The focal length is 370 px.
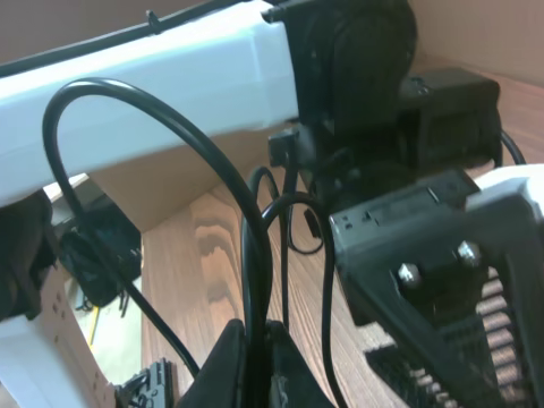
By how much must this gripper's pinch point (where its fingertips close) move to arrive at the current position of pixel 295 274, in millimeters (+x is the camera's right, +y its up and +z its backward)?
(39, -75, -478)

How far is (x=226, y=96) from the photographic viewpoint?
17.7cm

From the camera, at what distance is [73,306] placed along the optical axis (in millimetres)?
2241

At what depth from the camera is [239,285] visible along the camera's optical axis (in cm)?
61.3

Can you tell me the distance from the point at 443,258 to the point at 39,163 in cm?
18.1

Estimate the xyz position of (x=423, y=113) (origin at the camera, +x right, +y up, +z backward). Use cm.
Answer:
(8.6, 5.2, -21.3)

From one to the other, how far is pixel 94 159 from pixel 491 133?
23.3 centimetres

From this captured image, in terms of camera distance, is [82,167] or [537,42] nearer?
[82,167]

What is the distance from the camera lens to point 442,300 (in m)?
0.13

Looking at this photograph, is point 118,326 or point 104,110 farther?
point 118,326

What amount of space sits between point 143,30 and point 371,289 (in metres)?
0.15

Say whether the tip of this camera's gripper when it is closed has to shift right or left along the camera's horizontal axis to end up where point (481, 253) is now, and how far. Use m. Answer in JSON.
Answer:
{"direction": "right", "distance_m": 0.074}

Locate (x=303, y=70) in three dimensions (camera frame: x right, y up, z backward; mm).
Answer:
(15, 63, -175)

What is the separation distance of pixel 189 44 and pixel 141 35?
29 millimetres

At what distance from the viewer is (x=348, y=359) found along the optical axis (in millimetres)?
444

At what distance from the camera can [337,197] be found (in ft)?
0.66

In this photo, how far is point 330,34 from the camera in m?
0.17

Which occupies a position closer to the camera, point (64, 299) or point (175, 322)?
point (64, 299)

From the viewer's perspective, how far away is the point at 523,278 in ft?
0.39

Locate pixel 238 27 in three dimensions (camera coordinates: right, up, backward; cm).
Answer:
(-1.5, 7.8, -16.2)

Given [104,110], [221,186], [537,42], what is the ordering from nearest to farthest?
[104,110], [537,42], [221,186]

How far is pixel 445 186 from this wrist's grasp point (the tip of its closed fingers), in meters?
0.10

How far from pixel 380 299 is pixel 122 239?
2.14 m

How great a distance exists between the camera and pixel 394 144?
217 mm

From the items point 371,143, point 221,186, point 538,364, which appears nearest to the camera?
point 538,364

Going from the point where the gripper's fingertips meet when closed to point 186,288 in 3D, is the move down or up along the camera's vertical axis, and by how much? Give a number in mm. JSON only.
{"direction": "down", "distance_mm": 121}

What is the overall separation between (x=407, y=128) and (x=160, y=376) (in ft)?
1.64
